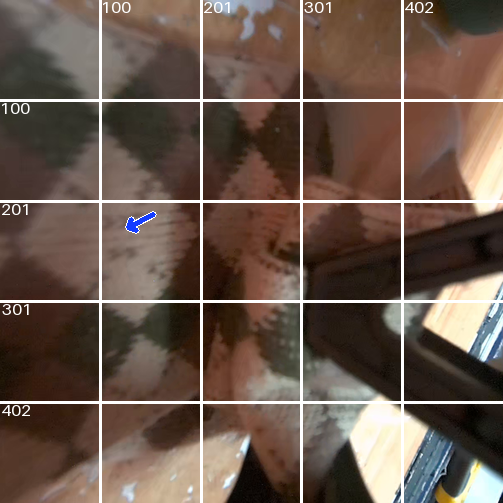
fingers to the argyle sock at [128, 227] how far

72mm.

